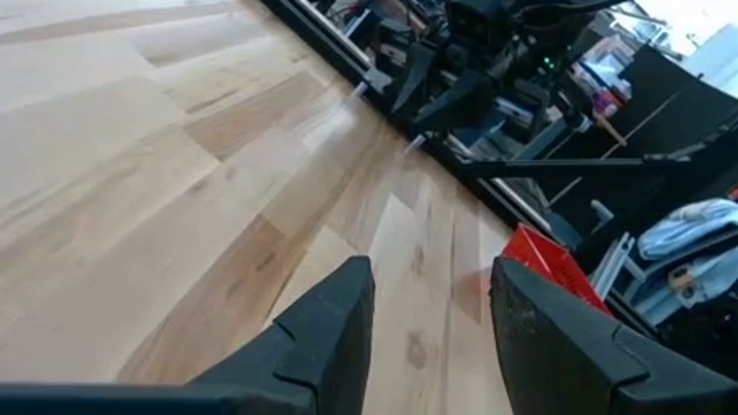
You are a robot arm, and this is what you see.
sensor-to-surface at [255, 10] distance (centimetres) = 66.0
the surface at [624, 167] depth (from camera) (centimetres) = 72.0
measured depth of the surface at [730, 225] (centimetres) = 200.7
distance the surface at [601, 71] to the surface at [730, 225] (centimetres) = 226.8
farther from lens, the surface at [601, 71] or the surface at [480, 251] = surface at [601, 71]
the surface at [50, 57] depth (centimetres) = 33.5
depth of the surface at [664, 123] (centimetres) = 342.4
